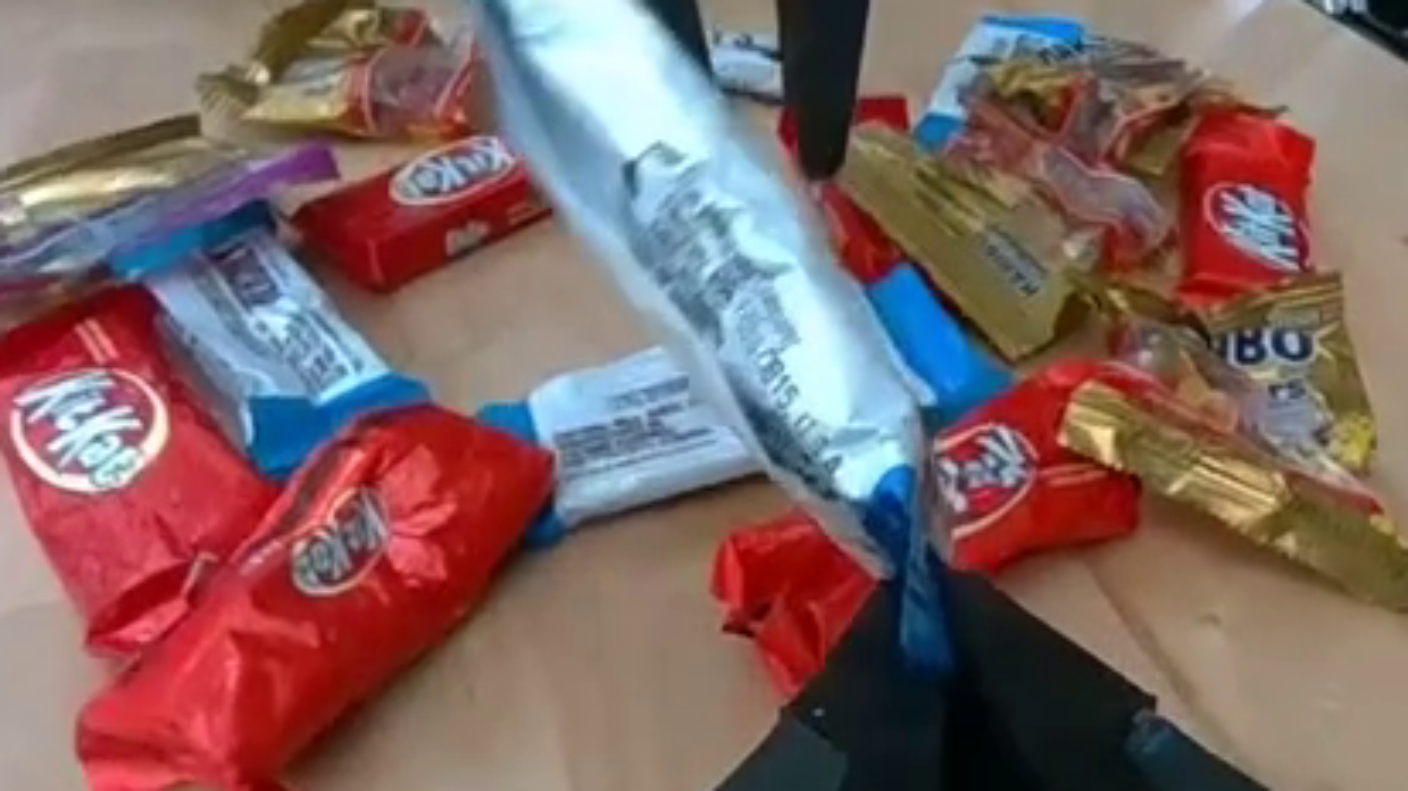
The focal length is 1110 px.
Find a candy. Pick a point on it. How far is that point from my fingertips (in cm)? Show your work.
Where the fingertips would meet: pixel (935, 643), depth ≈ 11.0 cm
Candy: pixel (352, 581), depth ≈ 16.0 cm
Ahead = object depth - fingertip depth = 16.0 - 11.0 = 5.0 cm
Right of the fingertips ≈ -8.0 cm
Down from the fingertips ≈ 0.0 cm
Total distance = sqrt(ahead^2 + right^2 + down^2) = sqrt(5.0^2 + (-8.0)^2 + 0.0^2) = 9.4 cm
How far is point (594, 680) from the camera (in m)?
0.169
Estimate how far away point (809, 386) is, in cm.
9.5
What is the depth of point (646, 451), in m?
0.192
